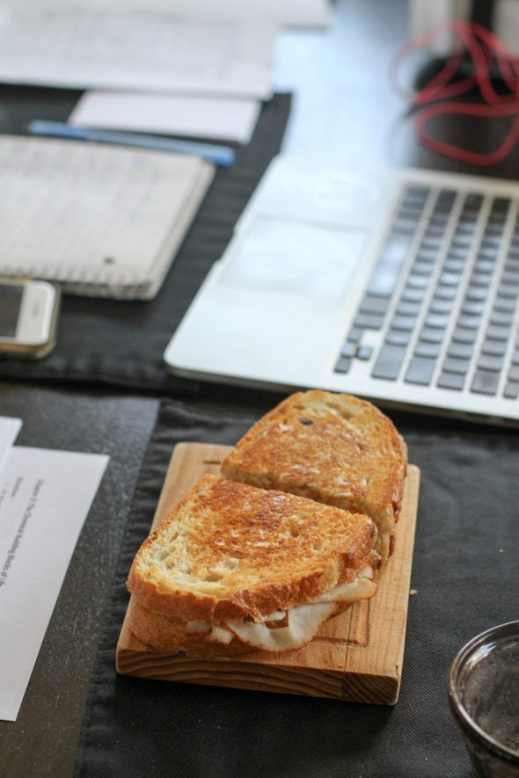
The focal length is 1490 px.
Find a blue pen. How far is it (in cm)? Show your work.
Location: (133, 140)
Endpoints: (29, 124), (233, 156)
Span in the image = √((233 − 29)² + (156 − 124)²) = 206 px
Physical span ≈ 14.7 cm
Depth = focal length × physical span / span in the image = 1490 × 14.7 / 206 = 106.3 cm
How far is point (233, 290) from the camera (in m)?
0.882
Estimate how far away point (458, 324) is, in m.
0.837
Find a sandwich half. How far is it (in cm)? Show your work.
Location: (247, 570)
Endpoints: (133, 593), (374, 546)
Span in the image = √((374 − 133)² + (593 − 546)²) = 246 px
Physical span ≈ 11.0 cm
Depth = focal length × physical span / span in the image = 1490 × 11.0 / 246 = 66.6 cm
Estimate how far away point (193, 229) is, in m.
0.967
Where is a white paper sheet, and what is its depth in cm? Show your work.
Location: (169, 114)
Endpoints: (74, 109), (255, 119)
Span in the image = √((255 − 74)² + (119 − 109)²) = 181 px
Physical span ≈ 13.5 cm
Depth = focal length × physical span / span in the image = 1490 × 13.5 / 181 = 111.1 cm
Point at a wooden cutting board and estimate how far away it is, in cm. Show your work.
Location: (338, 641)
Endpoints: (129, 601), (404, 643)
Span in the image = √((404 − 129)² + (643 − 601)²) = 278 px
Physical span ≈ 12.3 cm
Depth = focal length × physical span / span in the image = 1490 × 12.3 / 278 = 65.9 cm
